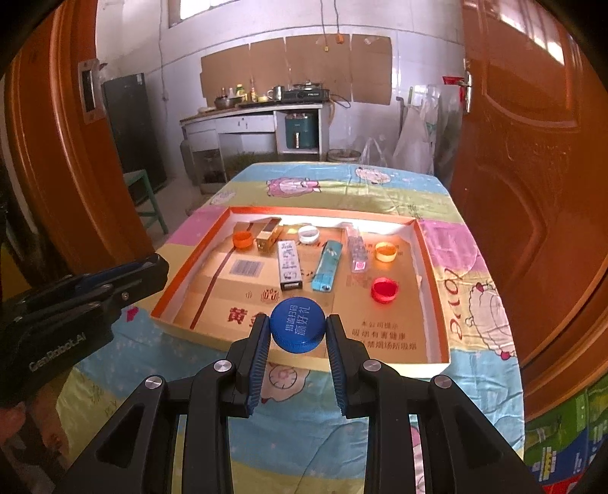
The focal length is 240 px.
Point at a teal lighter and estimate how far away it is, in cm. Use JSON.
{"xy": [332, 249], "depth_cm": 29.5}
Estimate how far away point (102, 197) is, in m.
0.233
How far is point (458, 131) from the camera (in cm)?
108.7
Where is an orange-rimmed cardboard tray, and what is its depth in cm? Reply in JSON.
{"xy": [212, 302], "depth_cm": 25.9}
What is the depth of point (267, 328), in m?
0.113
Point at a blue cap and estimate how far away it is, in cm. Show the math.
Position in the image: (298, 319)
Edge pixels: (297, 296), (297, 353)
Size in pixels = 353 − 296 = 57 px
Actual size ≈ 3.0 cm
Depth = focal length × actual size / size in pixels = 240 × 3.0 / 57 = 12.6 cm
